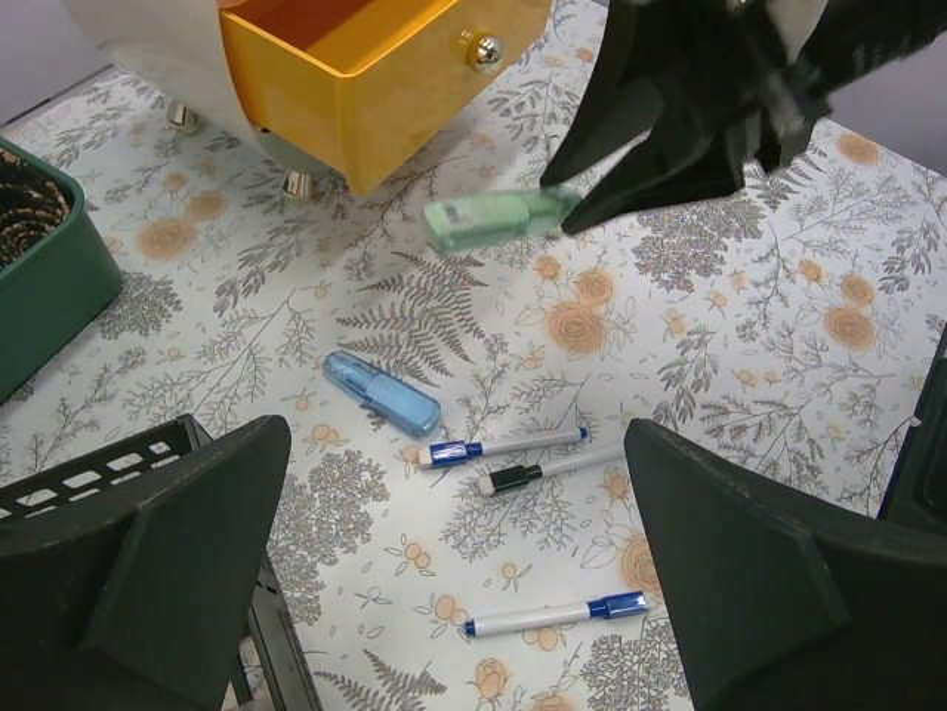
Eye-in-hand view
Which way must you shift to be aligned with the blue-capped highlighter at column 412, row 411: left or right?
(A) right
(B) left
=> B
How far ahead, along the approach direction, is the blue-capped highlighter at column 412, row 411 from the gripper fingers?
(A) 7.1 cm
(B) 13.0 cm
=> B
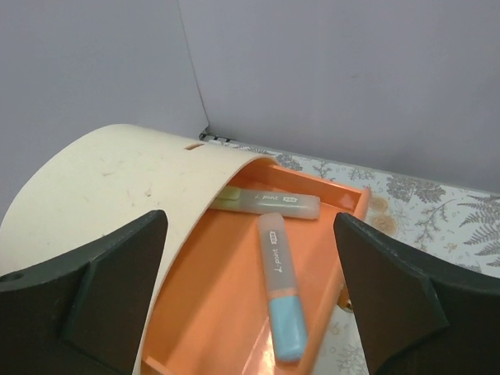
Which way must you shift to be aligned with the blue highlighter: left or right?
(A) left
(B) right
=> B
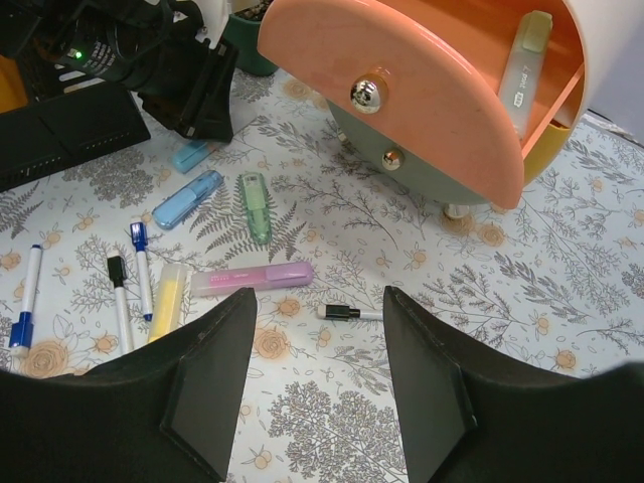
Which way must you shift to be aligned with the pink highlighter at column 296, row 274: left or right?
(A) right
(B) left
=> B
